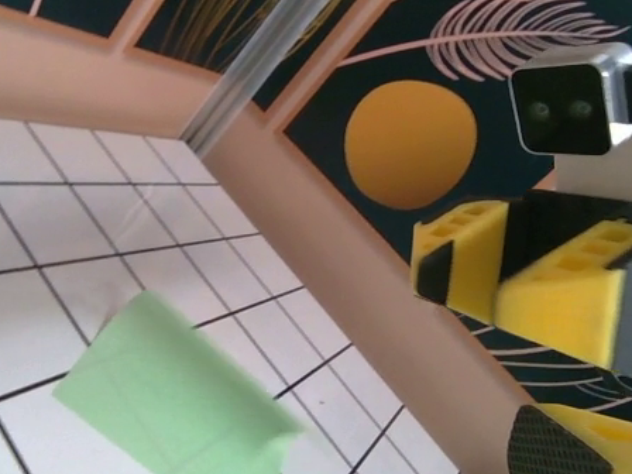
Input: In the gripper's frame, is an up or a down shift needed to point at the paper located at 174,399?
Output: down
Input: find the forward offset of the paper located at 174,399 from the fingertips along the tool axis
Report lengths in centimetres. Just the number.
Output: 28.1
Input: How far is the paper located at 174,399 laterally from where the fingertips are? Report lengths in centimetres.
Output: left by 5.9
